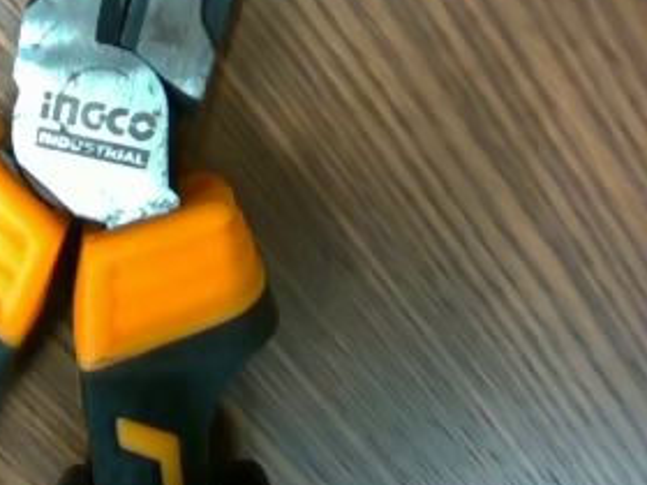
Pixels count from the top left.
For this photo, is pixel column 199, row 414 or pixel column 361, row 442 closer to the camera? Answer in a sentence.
Pixel column 199, row 414 is nearer.
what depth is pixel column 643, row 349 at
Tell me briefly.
Looks like 4.2 inches.
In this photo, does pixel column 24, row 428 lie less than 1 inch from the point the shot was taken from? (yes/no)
No
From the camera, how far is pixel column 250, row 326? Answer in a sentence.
Its depth is about 2.9 inches.
